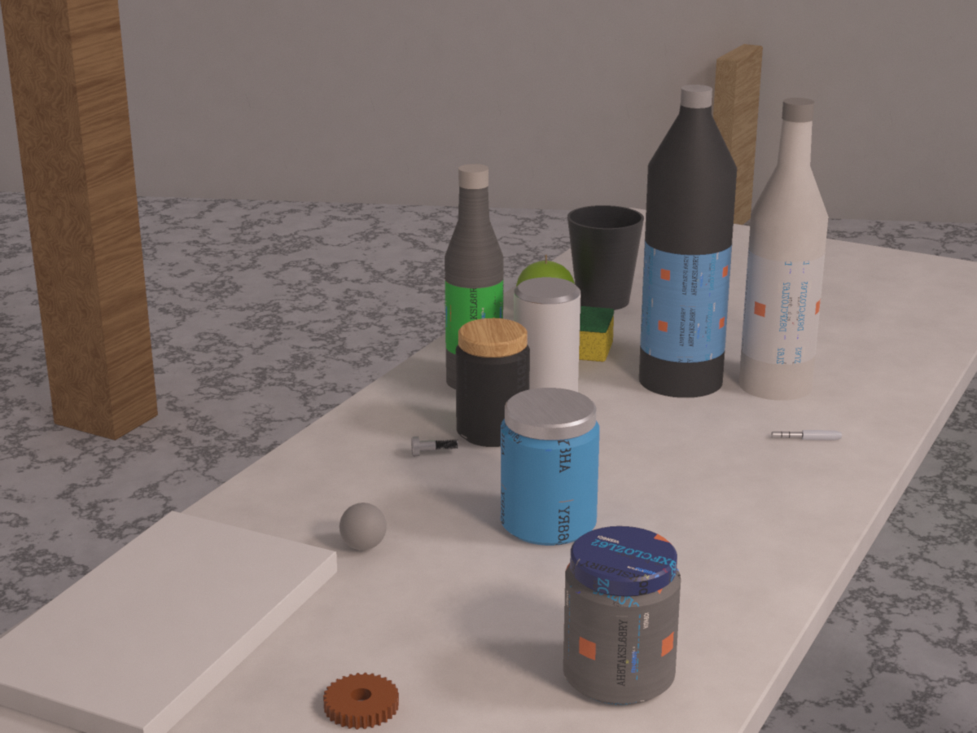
If you measured straight from the can @ x=550, y=330 to the gear @ x=370, y=704 with a ruler, what would you get, in feet? Answer: 1.7 ft
Work out how far the cup @ x=604, y=253 is from the ball @ x=362, y=526. [feet] Answer: 2.0 ft
camera to the cup @ x=604, y=253 distance pls
[feet] Answer: 5.7 ft
how far is it the point at x=598, y=213 to the point at x=194, y=528
[feet] Answer: 2.4 ft
